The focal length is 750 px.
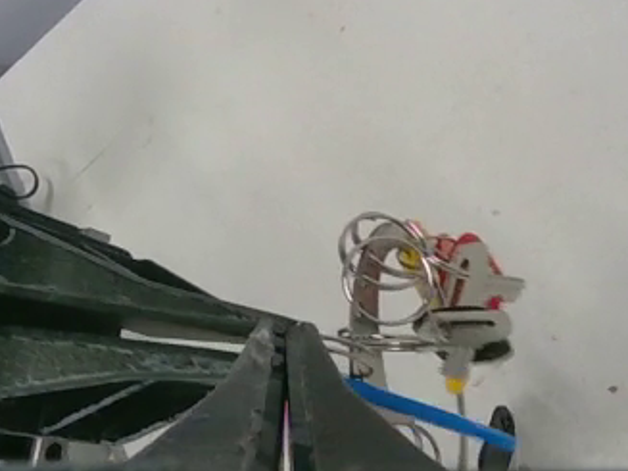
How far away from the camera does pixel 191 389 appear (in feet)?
0.568

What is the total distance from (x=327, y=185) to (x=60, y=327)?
297 mm

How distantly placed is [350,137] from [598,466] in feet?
0.796

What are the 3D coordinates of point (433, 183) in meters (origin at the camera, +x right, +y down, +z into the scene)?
(0.067, -0.029, 0.426)

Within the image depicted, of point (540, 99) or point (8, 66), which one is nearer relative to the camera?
point (540, 99)

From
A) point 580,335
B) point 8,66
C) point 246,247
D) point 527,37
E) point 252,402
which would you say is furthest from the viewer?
point 8,66

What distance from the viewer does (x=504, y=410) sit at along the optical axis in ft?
1.129

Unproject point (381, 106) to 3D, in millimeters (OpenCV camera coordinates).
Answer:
(42, -81, 472)

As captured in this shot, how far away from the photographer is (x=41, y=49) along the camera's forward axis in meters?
0.713

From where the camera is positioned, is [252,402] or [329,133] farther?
[329,133]

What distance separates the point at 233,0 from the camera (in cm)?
59.6

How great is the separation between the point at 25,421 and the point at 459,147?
1.018 ft

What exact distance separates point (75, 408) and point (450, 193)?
28.3 centimetres

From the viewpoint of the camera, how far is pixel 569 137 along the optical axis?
39.8 centimetres

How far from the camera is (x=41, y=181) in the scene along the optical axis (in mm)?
613

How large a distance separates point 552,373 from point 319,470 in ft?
0.964

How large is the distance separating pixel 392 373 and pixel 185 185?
220mm

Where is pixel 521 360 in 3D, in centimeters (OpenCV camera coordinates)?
(9.8, 5.9, 35.6)

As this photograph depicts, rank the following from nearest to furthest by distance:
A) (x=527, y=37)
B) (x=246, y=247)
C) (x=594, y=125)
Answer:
(x=594, y=125)
(x=527, y=37)
(x=246, y=247)

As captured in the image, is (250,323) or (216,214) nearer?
(250,323)

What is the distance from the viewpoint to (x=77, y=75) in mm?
660

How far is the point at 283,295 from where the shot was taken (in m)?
0.440

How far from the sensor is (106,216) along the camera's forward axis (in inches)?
21.72
